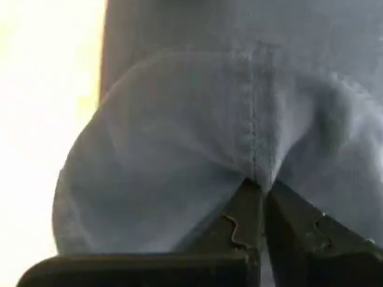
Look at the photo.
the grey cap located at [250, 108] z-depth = 10 centimetres
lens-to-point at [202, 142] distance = 11 centimetres
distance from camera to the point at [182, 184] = 11 centimetres
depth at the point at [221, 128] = 10 centimetres
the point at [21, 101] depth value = 31 centimetres
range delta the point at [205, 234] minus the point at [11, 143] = -26 centimetres
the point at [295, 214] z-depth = 7 centimetres
